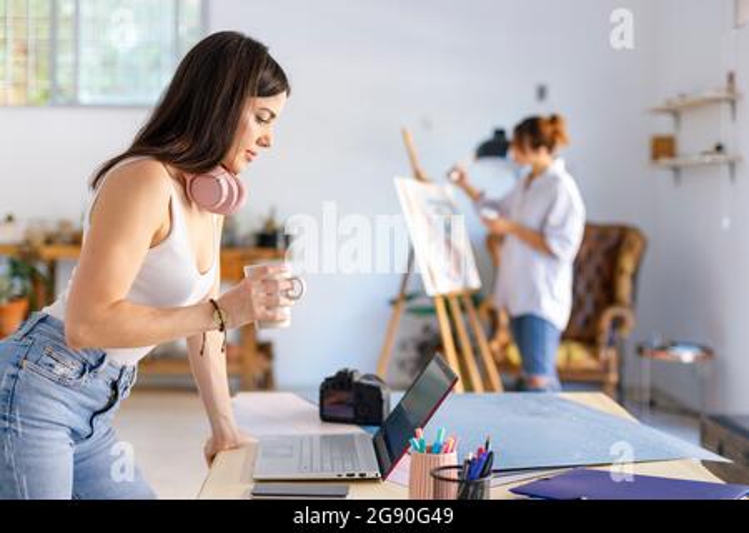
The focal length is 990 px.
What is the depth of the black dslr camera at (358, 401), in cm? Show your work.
Opposite edges: (318, 397), (390, 397)
Real size ≈ 11.7 cm
Size in pixels = 390 - 318 = 72 px
Distance from the camera = focal length * real size / size in pixels = 990 * 11.7 / 72 = 160.9 cm
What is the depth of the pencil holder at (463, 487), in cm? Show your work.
Opposite edges: (433, 482), (491, 482)
Real size ≈ 5.8 cm
Size in pixels = 491 - 433 = 58 px
Distance from the camera = focal length * real size / size in pixels = 990 * 5.8 / 58 = 99.0 cm
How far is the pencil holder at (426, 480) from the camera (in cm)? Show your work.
Opposite edges: (408, 463), (457, 463)
Real size ≈ 5.4 cm
Size in pixels = 457 - 408 = 49 px
Distance from the camera = focal length * real size / size in pixels = 990 * 5.4 / 49 = 109.1 cm
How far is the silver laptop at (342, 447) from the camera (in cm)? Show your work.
Opposite edges: (253, 478), (457, 378)
Real size ≈ 30.2 cm
Size in pixels = sqrt((457 - 253)^2 + (478 - 378)^2) = 227 px
Distance from the camera = focal length * real size / size in pixels = 990 * 30.2 / 227 = 131.7 cm
